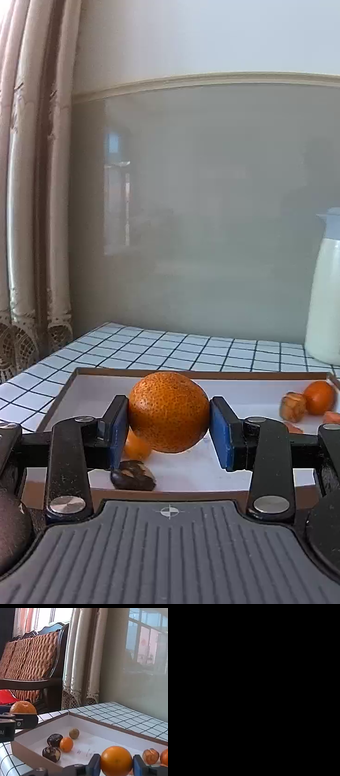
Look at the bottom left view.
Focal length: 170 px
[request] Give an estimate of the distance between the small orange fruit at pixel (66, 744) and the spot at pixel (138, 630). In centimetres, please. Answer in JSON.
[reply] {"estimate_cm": 60}
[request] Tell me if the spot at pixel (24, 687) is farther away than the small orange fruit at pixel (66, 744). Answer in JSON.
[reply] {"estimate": true}
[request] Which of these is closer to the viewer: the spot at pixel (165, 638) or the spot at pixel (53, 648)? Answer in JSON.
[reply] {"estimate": "spot at pixel (165, 638)"}
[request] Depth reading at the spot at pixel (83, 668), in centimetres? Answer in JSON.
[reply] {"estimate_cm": 86}
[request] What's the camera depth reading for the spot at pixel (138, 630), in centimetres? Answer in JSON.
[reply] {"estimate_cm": 73}
